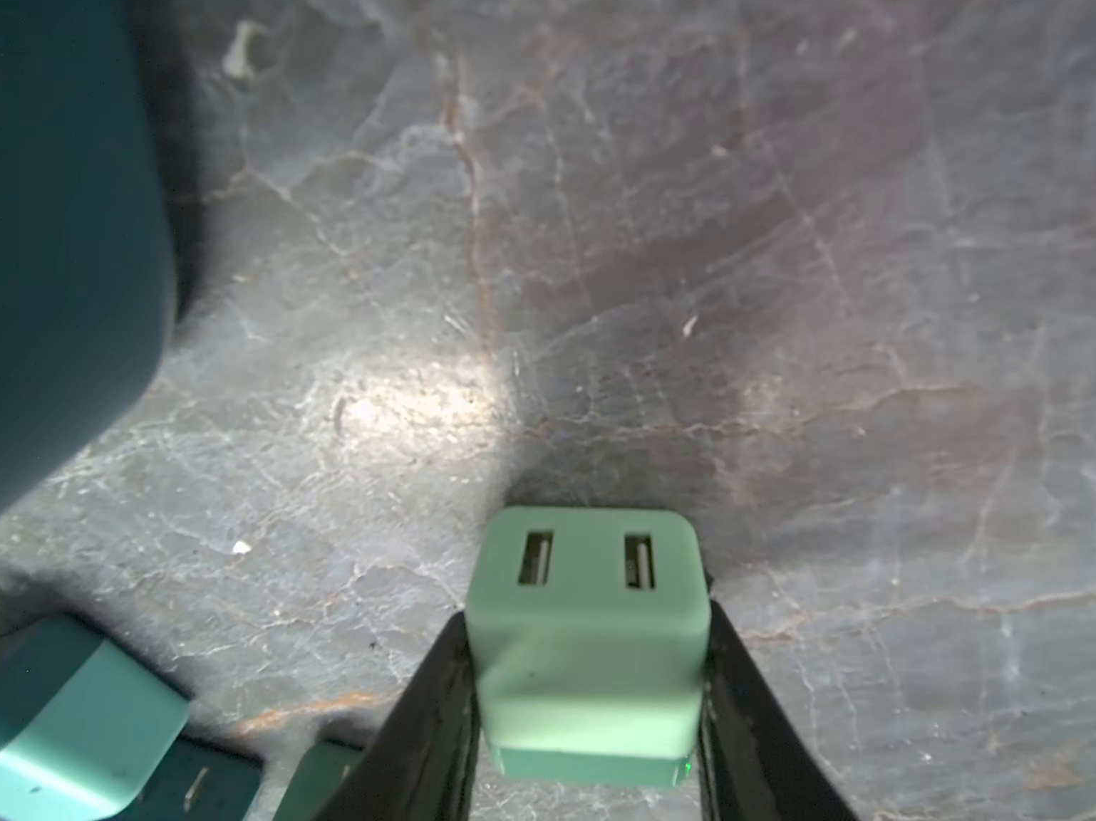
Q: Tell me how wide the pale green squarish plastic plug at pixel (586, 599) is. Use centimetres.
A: 3.7
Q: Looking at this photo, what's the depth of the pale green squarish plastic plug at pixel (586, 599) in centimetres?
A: 7.5
